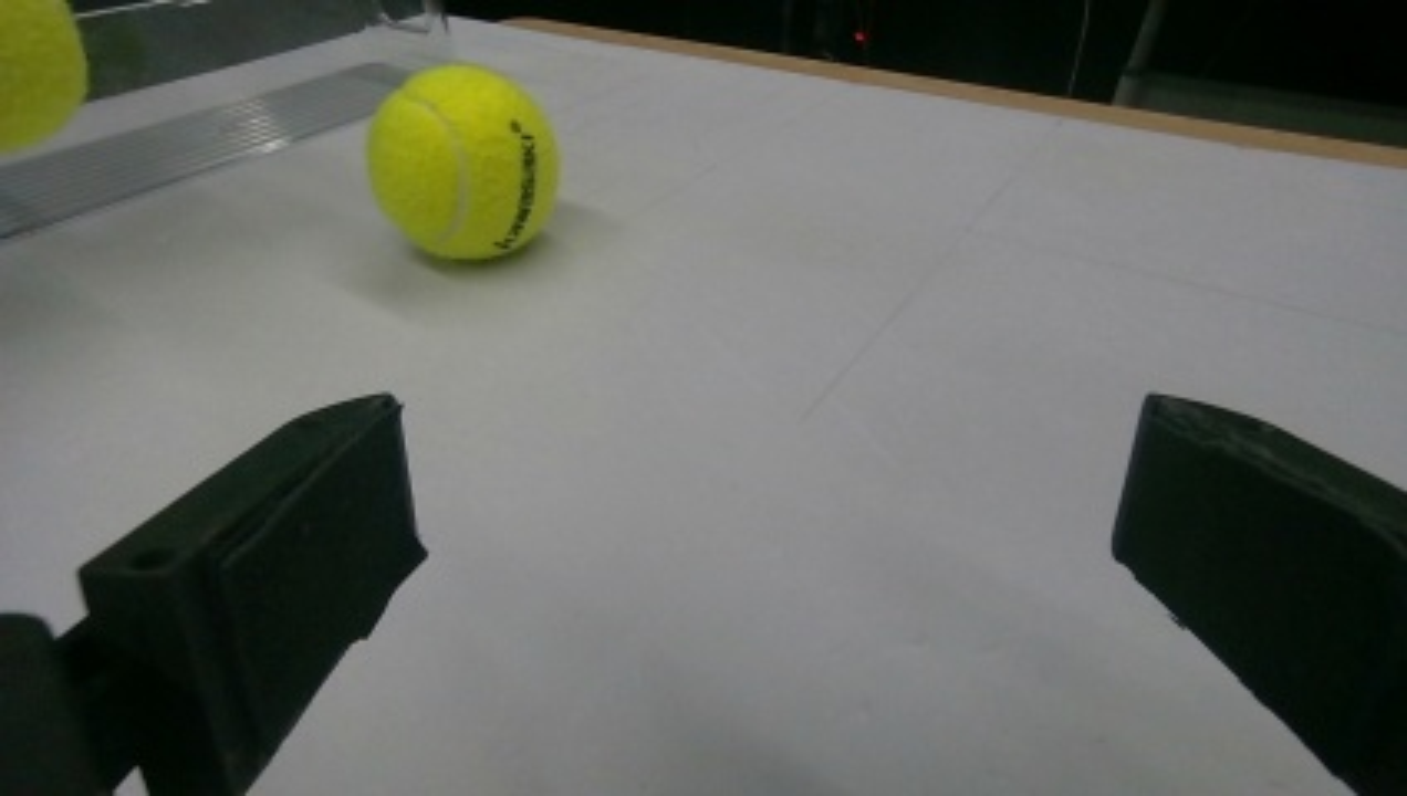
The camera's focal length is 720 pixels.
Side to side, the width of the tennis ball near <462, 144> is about 6.1 cm.
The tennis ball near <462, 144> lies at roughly 22.9 cm from the camera.
